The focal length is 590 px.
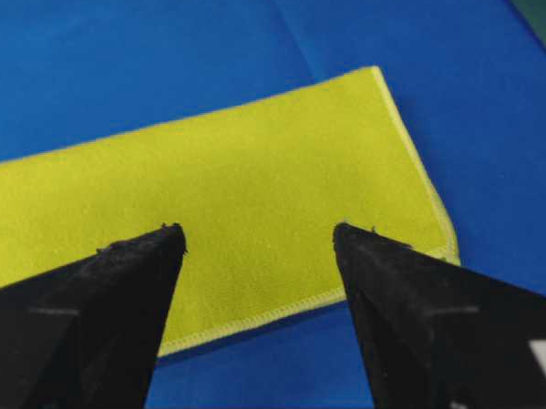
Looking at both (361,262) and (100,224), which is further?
(100,224)

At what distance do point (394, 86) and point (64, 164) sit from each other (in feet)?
0.728

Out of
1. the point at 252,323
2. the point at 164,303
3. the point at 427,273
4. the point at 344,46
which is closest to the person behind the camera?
the point at 427,273

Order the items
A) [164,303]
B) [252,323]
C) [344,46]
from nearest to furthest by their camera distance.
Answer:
1. [164,303]
2. [252,323]
3. [344,46]

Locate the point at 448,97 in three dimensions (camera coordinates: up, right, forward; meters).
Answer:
(0.072, 0.117, 0.398)

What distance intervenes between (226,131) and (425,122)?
12.9 centimetres

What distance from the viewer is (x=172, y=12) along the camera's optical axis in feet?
1.516

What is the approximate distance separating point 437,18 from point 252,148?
0.184m

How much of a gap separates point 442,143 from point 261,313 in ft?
0.533

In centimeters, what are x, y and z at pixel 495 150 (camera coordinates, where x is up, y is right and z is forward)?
(3.3, 13.8, 37.0)

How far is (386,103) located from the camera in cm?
38.9

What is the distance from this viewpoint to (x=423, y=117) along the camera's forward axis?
0.388 m

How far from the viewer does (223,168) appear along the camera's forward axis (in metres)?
0.366

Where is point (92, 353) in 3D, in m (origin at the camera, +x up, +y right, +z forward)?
(-0.026, -0.031, 0.101)

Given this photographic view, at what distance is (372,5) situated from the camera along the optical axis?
18.13 inches

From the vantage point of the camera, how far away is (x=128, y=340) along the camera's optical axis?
125 mm

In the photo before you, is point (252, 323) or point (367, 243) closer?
point (367, 243)

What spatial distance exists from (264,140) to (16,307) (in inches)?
11.63

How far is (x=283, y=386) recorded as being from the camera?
294 mm

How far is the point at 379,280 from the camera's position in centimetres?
12.1

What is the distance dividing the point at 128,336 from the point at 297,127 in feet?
0.900

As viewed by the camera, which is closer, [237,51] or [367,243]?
[367,243]

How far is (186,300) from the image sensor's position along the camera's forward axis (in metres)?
0.313
